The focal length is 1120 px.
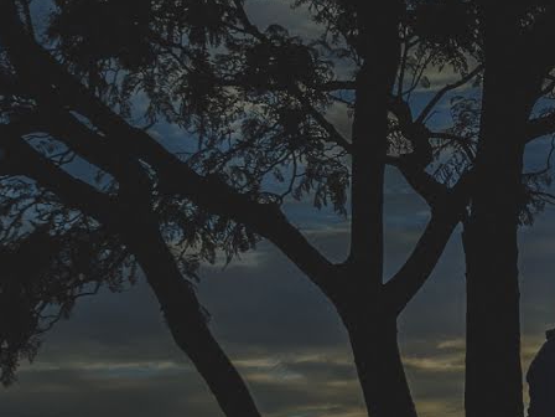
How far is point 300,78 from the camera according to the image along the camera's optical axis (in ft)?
47.5

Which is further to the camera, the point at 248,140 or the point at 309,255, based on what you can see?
the point at 248,140

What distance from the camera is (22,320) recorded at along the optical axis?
14.5 m

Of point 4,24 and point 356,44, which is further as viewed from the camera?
point 356,44

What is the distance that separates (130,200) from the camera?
13.3 meters

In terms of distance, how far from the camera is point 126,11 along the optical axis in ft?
41.4

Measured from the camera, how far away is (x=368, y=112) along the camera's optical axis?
42.5 ft

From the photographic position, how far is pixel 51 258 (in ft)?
47.8

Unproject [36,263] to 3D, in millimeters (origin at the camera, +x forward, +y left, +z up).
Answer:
(14475, 3066, -698)

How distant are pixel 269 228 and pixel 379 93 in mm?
2147

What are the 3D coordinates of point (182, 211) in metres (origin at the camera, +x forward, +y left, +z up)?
(15.05, 1.26, -0.04)

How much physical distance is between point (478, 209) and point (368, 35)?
3.04 meters

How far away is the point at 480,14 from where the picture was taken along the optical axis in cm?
1281

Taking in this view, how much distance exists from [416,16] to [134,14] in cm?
343

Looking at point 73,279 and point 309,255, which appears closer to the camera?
point 309,255

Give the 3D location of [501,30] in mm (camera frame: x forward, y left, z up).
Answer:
(11698, -2351, 1869)

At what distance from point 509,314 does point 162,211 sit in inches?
214

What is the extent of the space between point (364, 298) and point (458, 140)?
14.3 feet

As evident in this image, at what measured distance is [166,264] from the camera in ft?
42.3

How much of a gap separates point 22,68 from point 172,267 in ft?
9.24

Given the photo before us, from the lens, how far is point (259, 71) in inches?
570
